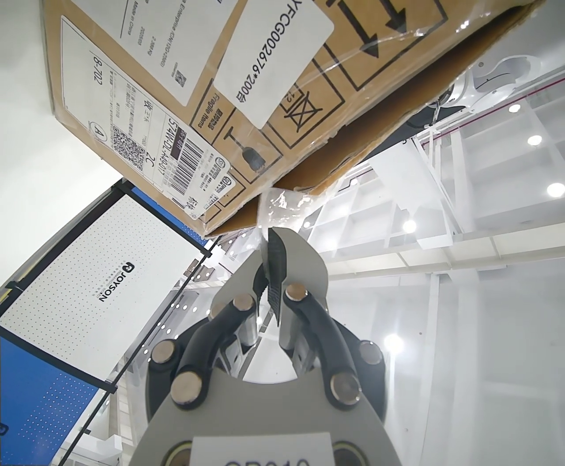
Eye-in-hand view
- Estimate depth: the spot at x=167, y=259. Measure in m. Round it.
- 2.16m
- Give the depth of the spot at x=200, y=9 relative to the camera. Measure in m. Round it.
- 0.07m
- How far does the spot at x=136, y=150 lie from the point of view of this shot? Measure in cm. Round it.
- 15cm
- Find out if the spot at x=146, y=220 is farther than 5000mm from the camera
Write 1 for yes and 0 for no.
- 0
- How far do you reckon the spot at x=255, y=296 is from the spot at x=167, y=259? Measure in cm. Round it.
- 237cm
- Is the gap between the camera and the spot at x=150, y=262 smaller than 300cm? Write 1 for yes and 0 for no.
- 1
